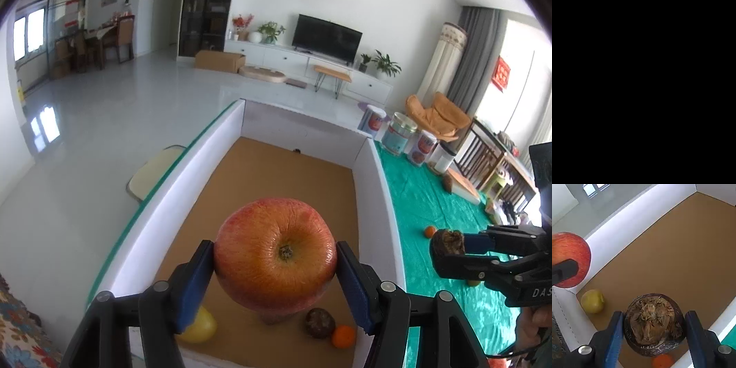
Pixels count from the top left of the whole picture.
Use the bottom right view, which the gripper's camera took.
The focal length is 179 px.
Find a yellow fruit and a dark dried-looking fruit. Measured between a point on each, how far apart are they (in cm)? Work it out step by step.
Yellow fruit: pixel (592, 301), depth ≈ 31.6 cm
Dark dried-looking fruit: pixel (654, 325), depth ≈ 9.8 cm
Gap across the image ≈ 11.8 cm
Depth gap = 31.6 − 9.8 = 21.8 cm
Total distance = √(gap across the image² + depth gap²) = √(11.8² + 21.8²) = 24.8 cm
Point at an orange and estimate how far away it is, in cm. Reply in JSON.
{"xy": [663, 363], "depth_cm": 23.5}
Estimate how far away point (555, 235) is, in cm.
17.0
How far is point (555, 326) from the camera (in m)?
0.71
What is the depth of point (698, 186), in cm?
44.5
